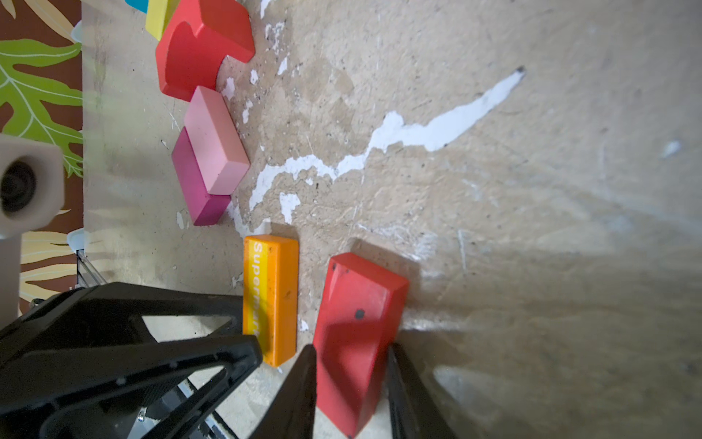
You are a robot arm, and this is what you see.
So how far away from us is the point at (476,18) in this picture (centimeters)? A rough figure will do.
8 cm
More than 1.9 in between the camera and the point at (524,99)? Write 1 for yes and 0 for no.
1
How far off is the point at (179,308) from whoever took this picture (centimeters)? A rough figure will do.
13 cm
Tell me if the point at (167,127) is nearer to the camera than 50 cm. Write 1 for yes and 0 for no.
1
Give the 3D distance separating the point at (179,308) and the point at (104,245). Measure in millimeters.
386 mm
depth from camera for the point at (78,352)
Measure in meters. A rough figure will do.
0.09 m
